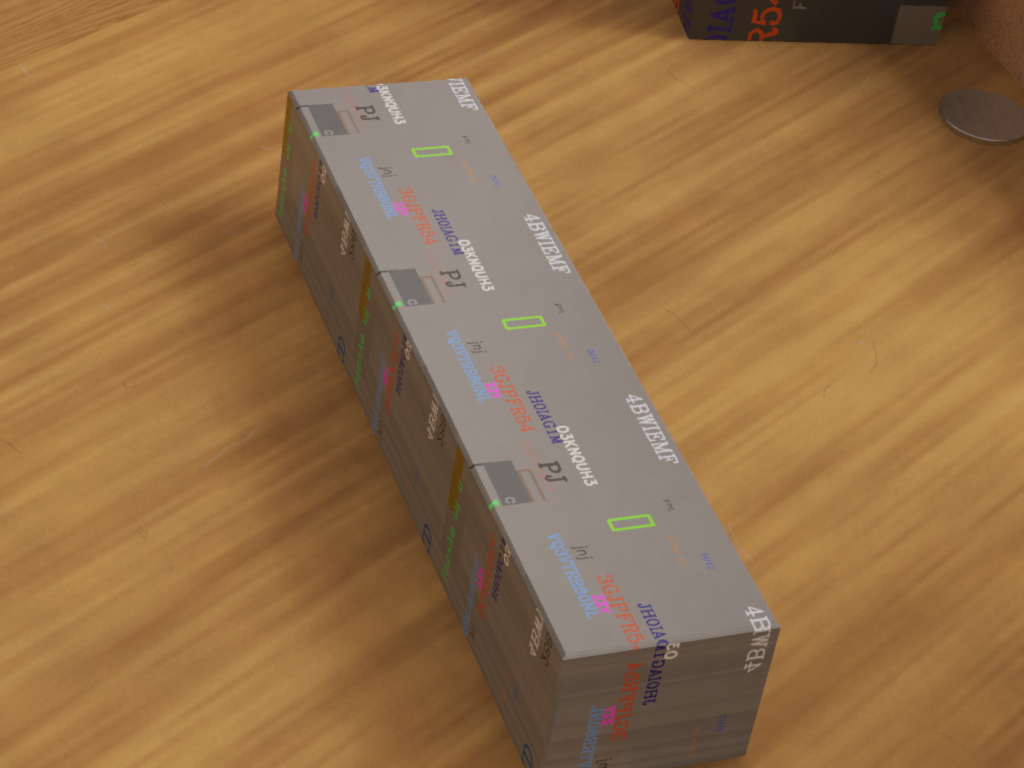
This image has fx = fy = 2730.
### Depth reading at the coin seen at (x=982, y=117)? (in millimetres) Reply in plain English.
About 758 mm.

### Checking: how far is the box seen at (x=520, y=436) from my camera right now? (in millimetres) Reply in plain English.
Approximately 566 mm.

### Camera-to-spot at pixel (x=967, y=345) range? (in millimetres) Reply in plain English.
Around 677 mm.

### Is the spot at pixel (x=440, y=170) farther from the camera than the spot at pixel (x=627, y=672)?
yes

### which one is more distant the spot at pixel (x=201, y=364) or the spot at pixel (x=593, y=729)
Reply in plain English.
The spot at pixel (x=201, y=364) is further away.

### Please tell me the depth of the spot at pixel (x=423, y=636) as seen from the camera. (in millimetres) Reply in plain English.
Estimated at 571 mm.

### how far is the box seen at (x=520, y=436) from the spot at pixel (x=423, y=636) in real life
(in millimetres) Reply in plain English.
Roughly 47 mm.

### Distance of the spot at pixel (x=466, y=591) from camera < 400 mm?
no

